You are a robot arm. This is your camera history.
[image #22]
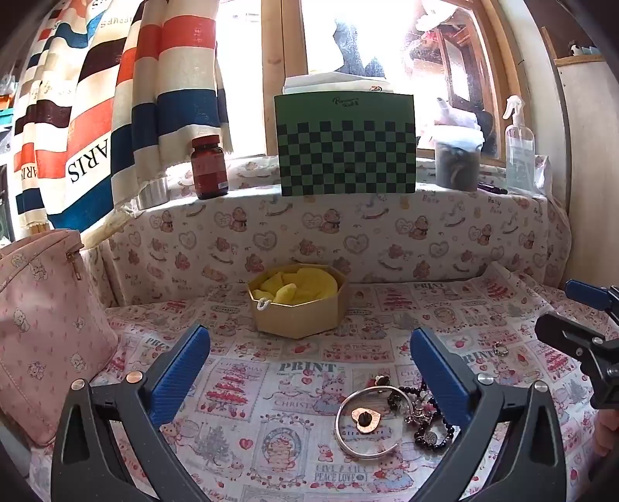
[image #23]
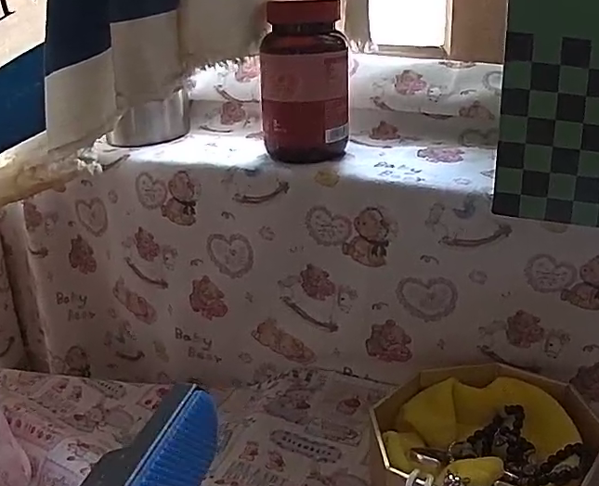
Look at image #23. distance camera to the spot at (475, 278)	31.7 centimeters
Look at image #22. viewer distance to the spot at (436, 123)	41.6 centimeters
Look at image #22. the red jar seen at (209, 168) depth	32.7 centimeters
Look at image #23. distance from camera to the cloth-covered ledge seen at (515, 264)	30.2 centimeters
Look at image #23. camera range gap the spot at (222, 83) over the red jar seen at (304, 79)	11.8 centimeters
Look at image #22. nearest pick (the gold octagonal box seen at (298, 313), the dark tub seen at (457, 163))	the gold octagonal box
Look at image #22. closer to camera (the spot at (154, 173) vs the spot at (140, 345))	the spot at (140, 345)
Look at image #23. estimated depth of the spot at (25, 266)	49.3 centimeters
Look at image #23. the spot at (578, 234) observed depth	27.9 centimeters
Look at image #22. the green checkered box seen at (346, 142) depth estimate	26.0 centimeters
